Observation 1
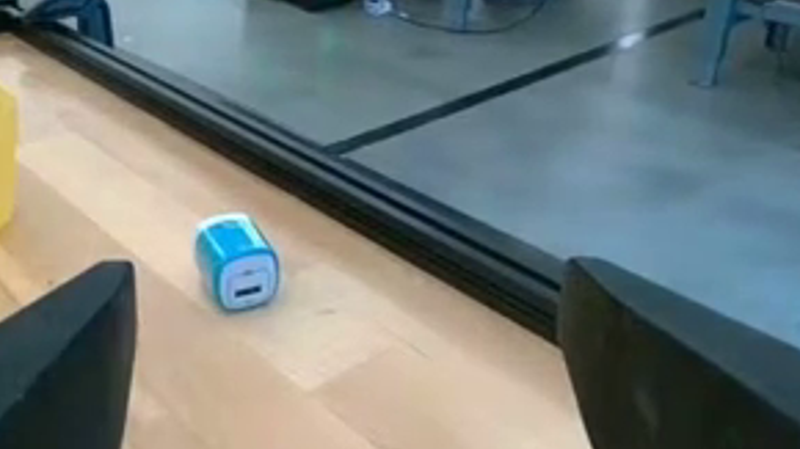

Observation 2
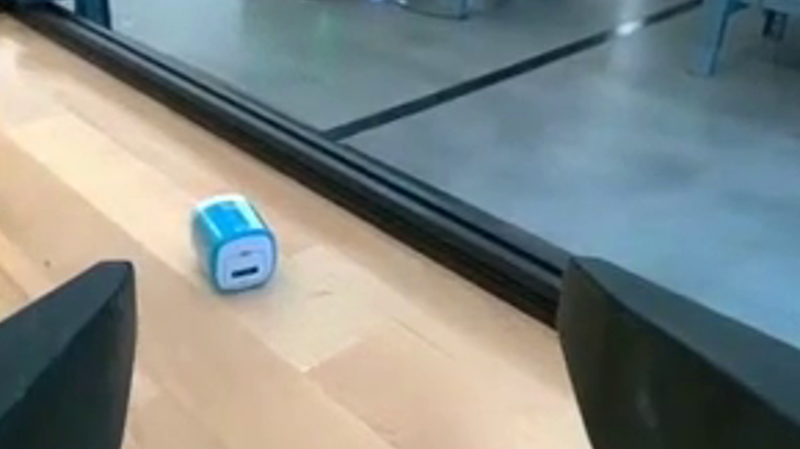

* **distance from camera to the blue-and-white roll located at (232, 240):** 15.0 inches
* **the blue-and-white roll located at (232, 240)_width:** 1.4 inches
